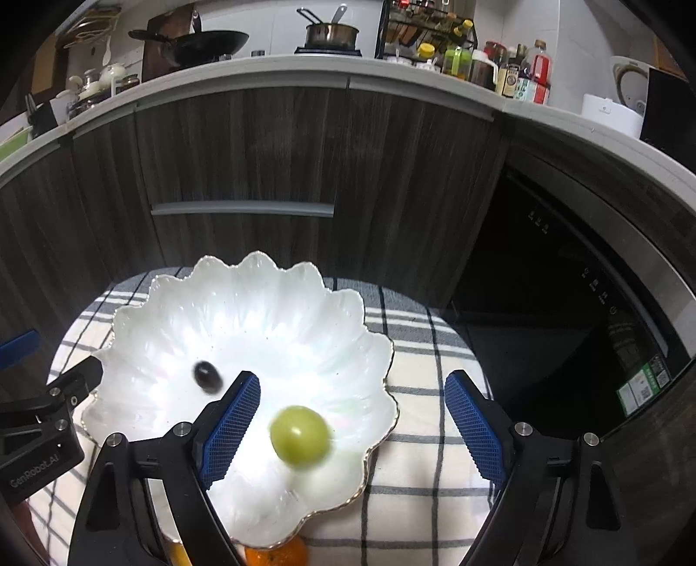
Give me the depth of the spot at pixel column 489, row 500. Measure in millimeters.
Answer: 179 mm or so.
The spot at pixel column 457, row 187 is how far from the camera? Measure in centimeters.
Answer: Looks like 62.5 cm.
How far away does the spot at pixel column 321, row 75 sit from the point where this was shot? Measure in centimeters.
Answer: Estimated at 43.5 cm.
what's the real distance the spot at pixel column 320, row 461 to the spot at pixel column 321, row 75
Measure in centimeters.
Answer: About 67.4 cm apart.
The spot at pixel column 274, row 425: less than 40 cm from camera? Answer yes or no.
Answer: Yes
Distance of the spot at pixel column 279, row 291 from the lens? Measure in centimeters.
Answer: I'd say 28.9 cm.
